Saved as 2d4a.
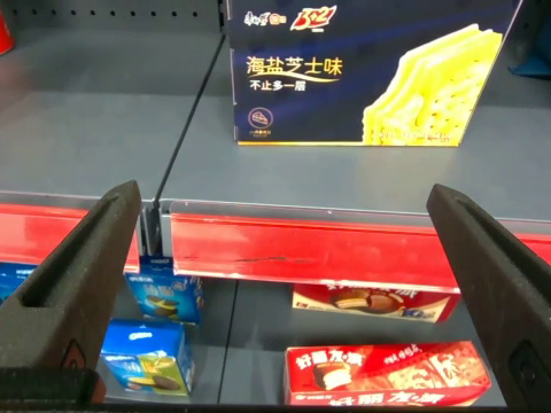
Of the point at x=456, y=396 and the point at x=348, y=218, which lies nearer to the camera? the point at x=348, y=218
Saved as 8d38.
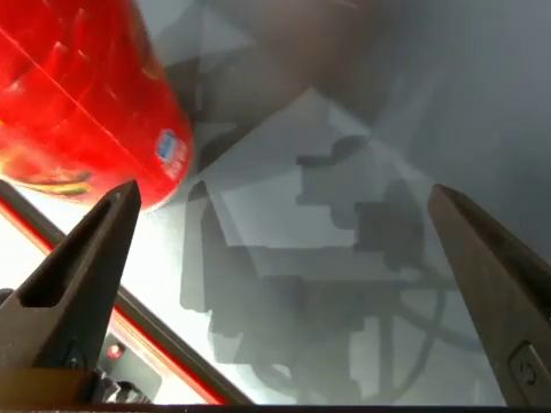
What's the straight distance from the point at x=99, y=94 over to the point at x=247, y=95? roughly 4.3 inches
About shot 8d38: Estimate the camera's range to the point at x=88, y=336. roughly 3.2 inches
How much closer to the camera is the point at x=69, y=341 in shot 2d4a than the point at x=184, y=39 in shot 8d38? 5.1 inches
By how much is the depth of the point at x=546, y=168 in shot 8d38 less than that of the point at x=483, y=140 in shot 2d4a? 2.7 inches
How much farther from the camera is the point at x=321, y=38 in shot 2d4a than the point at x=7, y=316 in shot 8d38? 5.8 inches
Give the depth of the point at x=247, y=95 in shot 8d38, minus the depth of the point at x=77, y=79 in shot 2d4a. -5.5 inches
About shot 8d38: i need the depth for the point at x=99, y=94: roughly 3.9 inches
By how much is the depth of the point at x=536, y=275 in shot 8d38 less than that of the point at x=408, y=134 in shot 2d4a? 6.8 inches
